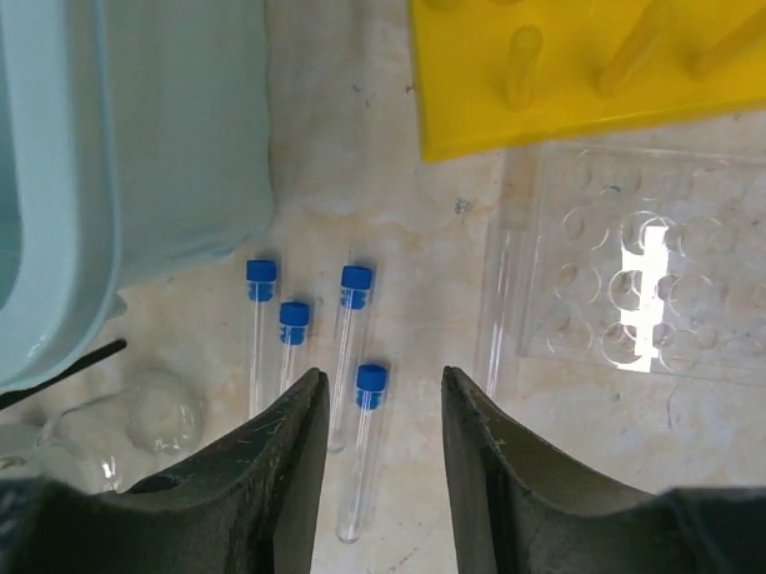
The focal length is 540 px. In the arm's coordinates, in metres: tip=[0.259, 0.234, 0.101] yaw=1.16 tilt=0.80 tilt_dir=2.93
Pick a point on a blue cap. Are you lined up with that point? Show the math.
Blue cap: at (358, 275)
Spot straight below the gripper: (428, 333)
Offset right in the image ~ -0.028 m
Offset up in the image ~ 0.025 m
Image right, in the arm's axes = (cos(yaw), sin(yaw)) = (cos(1.16), sin(1.16)) = (0.399, 0.917)
Image up, in the arm's axes = (-sin(yaw), cos(yaw)) = (-0.917, 0.399)
Move = offset right * image right + offset up * image up = -0.028 * (0.399, 0.917) + 0.025 * (-0.917, 0.399) = (-0.034, -0.016) m
Target = tip + move = (0.259, 0.234) + (-0.034, -0.016) = (0.225, 0.218) m
Length of the move = sqrt((-0.034)**2 + (-0.016)**2) = 0.038 m
Lined up (within 0.02 m)? 0.038 >= 0.02, so no
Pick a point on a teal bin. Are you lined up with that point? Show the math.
Teal bin: at (70, 124)
Spot straight below the gripper: (428, 333)
Offset right in the image ~ -0.041 m
Offset up in the image ~ 0.055 m
Image right, in the arm's axes = (cos(yaw), sin(yaw)) = (cos(1.16), sin(1.16)) = (0.399, 0.917)
Image up, in the arm's axes = (-sin(yaw), cos(yaw)) = (-0.917, 0.399)
Move = offset right * image right + offset up * image up = -0.041 * (0.399, 0.917) + 0.055 * (-0.917, 0.399) = (-0.067, -0.016) m
Target = tip + move = (0.259, 0.234) + (-0.067, -0.016) = (0.192, 0.218) m
Length of the move = sqrt((-0.067)**2 + (-0.016)**2) = 0.069 m
Lined up (within 0.02 m)? 0.069 >= 0.02, so no
